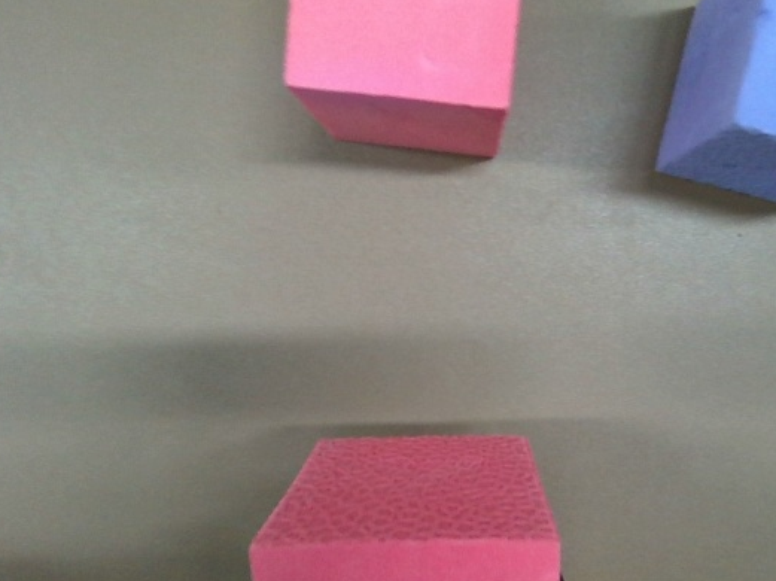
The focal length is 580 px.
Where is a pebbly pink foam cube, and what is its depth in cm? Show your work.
Pixel: (405, 69)
Endpoints: (286, 53), (513, 75)
Apparent size = sqrt((513 - 286)^2 + (75 - 53)^2) = 228 px
Physical size: about 5.9 cm
Depth = focal length * physical size / apparent size = 580 * 5.9 / 228 = 15.0 cm
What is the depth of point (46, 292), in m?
0.212
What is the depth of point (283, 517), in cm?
11.6
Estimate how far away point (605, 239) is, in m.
0.210
